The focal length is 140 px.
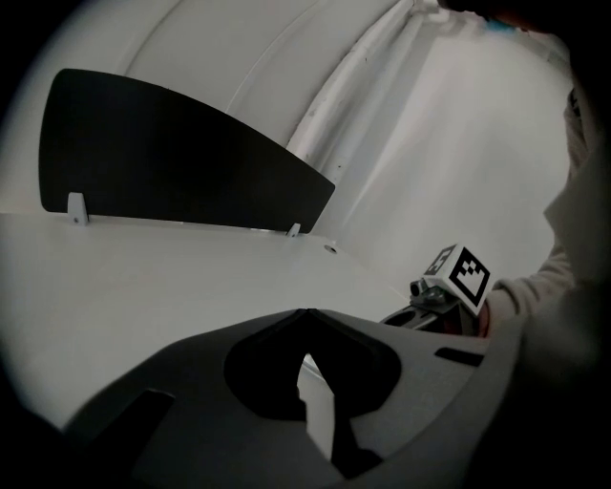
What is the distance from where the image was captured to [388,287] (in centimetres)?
66.4

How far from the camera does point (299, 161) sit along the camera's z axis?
383 millimetres

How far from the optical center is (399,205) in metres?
0.678

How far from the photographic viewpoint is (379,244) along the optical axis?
753 millimetres

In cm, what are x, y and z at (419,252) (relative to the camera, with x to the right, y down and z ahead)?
(59.0, 4.9, 63.7)

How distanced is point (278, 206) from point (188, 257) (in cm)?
28.5

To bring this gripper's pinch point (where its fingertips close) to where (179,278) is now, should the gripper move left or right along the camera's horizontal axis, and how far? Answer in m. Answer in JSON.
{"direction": "left", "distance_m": 0.214}

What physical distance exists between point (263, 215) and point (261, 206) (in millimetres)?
32

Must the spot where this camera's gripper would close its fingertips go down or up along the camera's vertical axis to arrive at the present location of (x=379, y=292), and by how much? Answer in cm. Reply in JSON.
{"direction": "down", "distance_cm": 15.5}

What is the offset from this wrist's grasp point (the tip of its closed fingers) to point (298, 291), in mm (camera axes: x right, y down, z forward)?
(-26, 59, 212)

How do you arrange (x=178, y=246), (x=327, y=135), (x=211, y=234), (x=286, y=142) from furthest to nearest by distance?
1. (x=327, y=135)
2. (x=286, y=142)
3. (x=211, y=234)
4. (x=178, y=246)

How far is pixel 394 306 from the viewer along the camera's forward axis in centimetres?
51.5

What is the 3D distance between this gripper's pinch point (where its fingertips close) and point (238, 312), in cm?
16.0

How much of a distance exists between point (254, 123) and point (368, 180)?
2.153ft

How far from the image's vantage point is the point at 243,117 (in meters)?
0.312

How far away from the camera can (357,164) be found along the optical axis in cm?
77.4

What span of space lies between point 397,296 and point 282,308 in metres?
0.648

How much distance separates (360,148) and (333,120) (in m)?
0.339

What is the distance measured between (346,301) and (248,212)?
369mm

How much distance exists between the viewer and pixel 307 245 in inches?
22.82

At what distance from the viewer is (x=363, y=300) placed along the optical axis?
17.00 inches

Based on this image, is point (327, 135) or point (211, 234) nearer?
point (211, 234)

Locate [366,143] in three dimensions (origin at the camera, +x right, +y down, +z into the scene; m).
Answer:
(0.360, -0.599, 0.730)

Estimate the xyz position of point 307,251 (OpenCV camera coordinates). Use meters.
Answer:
(0.006, 0.032, 0.536)

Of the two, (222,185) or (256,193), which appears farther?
(256,193)

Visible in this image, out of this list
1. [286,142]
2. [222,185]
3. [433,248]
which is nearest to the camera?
[222,185]
